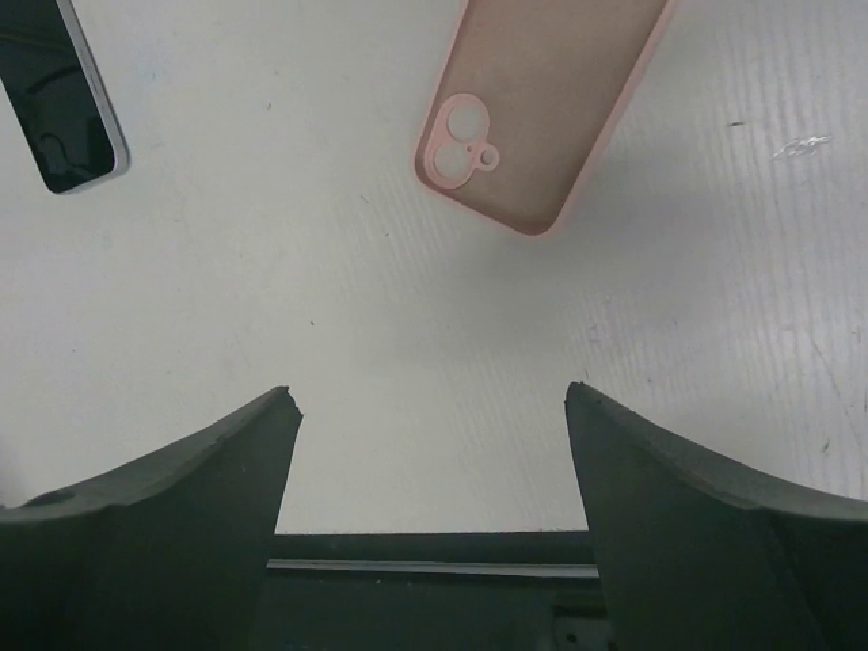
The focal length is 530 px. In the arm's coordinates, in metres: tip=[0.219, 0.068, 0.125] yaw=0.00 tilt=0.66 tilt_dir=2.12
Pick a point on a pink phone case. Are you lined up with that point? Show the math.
Pink phone case: pixel (540, 75)
Spot straight below the gripper: (524, 294)
Error right in the image ≈ 0.004 m
Error up in the image ≈ 0.093 m
Image right, in the arm's axes = (cos(yaw), sin(yaw)) = (cos(0.00), sin(0.00)) = (1.000, 0.000)
Image up, in the arm's axes = (-sin(yaw), cos(yaw)) = (0.000, 1.000)
Move = error right × image right + error up × image up = 0.004 × (1.000, 0.000) + 0.093 × (0.000, 1.000) = (0.004, 0.093) m
New position = tip + move = (0.219, 0.068) + (0.004, 0.093) = (0.223, 0.161) m
Distance to move = √(0.004² + 0.093²) = 0.093 m
Lined up (within 0.02 m)? 0.093 ≥ 0.02, so no
